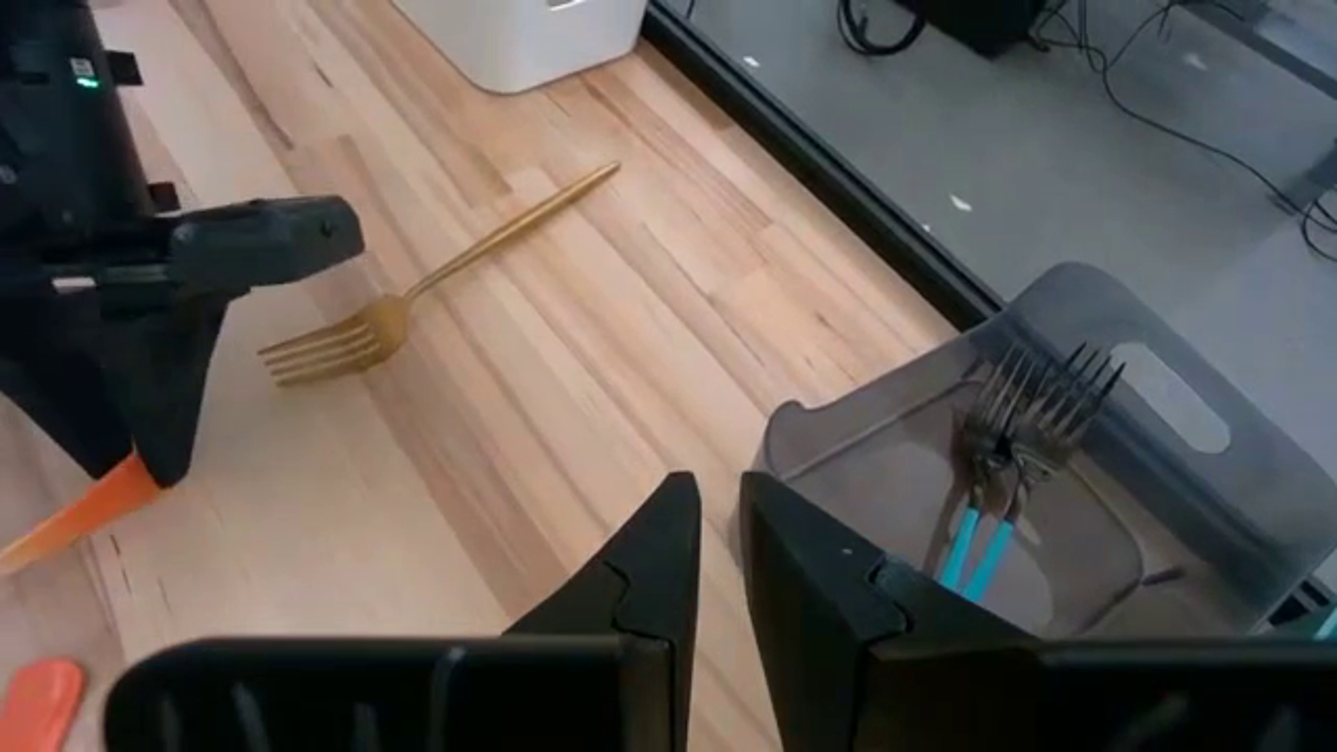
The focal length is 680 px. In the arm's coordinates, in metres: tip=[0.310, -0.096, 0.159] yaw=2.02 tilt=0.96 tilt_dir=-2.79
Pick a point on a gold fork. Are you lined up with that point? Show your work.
Gold fork: pixel (337, 351)
Spot straight below the gripper: (626, 686)
Error right in the image ≈ -0.133 m
Error up in the image ≈ 0.130 m
Image right, in the arm's axes = (cos(yaw), sin(yaw)) = (cos(2.02), sin(2.02)) = (-0.434, 0.901)
Image up, in the arm's axes = (-sin(yaw), cos(yaw)) = (-0.901, -0.434)
Move = error right × image right + error up × image up = -0.133 × (-0.434, 0.901) + 0.130 × (-0.901, -0.434) = (-0.059, -0.176) m
Goal = tip + move = (0.310, -0.096) + (-0.059, -0.176) = (0.251, -0.272) m
Length of the move = √((-0.059)² + (-0.176)²) = 0.186 m
Lined up (within 0.02 m)? 0.186 ≥ 0.02, so no
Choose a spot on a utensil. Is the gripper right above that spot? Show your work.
Utensil: pixel (1060, 408)
Spot straight below the gripper: (626, 686)
Error right in the image ≈ 0.192 m
Error up in the image ≈ 0.116 m
Image right, in the arm's axes = (cos(yaw), sin(yaw)) = (cos(2.02), sin(2.02)) = (-0.434, 0.901)
Image up, in the arm's axes = (-sin(yaw), cos(yaw)) = (-0.901, -0.434)
Move = error right × image right + error up × image up = 0.192 × (-0.434, 0.901) + 0.116 × (-0.901, -0.434) = (-0.188, 0.123) m
Goal = tip + move = (0.310, -0.096) + (-0.188, 0.123) = (0.122, 0.027) m
Length of the move = √((-0.188)² + 0.123²) = 0.225 m
Lined up (within 0.02 m)? 0.225 ≥ 0.02, so no
